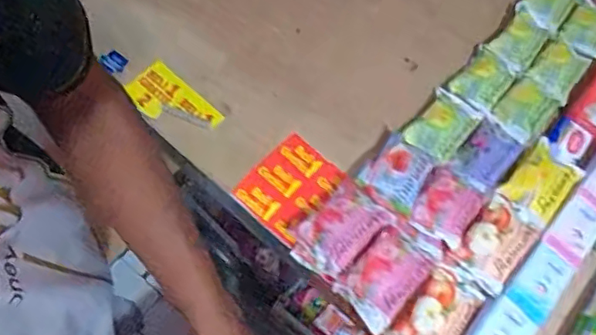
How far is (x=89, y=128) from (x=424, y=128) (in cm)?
40.8

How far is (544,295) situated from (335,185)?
0.854 ft

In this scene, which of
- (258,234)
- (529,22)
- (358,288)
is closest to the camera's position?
(358,288)

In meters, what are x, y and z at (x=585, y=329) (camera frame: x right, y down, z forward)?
(0.307, 0.173, 0.598)

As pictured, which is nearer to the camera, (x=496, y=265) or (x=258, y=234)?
(x=496, y=265)

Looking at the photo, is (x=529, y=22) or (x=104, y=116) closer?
(x=104, y=116)

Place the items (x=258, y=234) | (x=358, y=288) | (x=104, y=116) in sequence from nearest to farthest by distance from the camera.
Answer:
(x=104, y=116) < (x=358, y=288) < (x=258, y=234)

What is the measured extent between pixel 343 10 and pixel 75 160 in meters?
0.466

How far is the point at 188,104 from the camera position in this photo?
69.4 cm

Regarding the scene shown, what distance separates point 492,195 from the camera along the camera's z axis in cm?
65.4

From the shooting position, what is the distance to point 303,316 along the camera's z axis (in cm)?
121.2

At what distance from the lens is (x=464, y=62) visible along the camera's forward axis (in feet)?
2.507

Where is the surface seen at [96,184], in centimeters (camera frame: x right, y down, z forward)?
(-16.5, 1.4, 45.8)

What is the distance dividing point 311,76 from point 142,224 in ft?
1.165

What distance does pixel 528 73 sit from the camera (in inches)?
30.07

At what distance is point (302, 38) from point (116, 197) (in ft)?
1.302

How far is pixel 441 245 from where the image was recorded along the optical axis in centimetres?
62.5

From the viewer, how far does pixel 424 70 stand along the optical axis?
757 mm

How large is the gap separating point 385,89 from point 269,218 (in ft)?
0.789

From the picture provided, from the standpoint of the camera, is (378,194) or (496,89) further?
(496,89)

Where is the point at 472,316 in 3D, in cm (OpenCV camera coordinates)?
(19.0, 16.3, 61.0)

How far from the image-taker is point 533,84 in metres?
0.755

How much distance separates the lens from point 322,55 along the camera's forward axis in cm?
75.6
